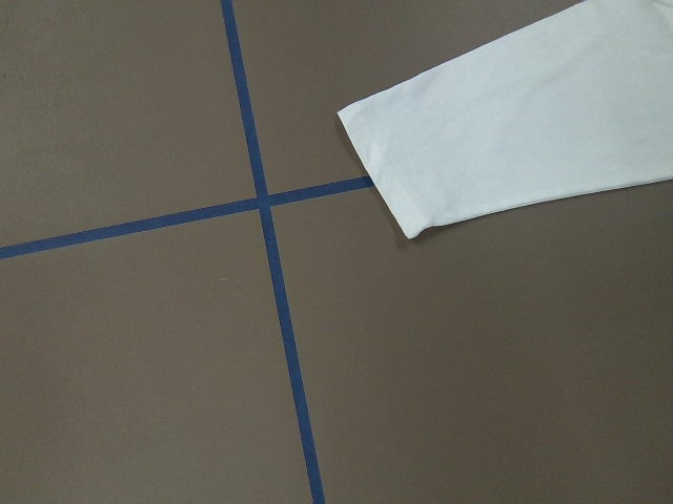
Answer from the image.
the depth at point (2, 421)? Answer: Maybe 41.4 cm.
the depth at point (269, 183)? Answer: Maybe 42.5 cm.
the depth at point (312, 400)? Answer: Maybe 41.1 cm.
the depth at point (433, 376)? Answer: Maybe 41.1 cm.
the depth at point (160, 116)? Answer: Maybe 43.2 cm.
the depth at point (334, 69)? Answer: Maybe 43.2 cm.
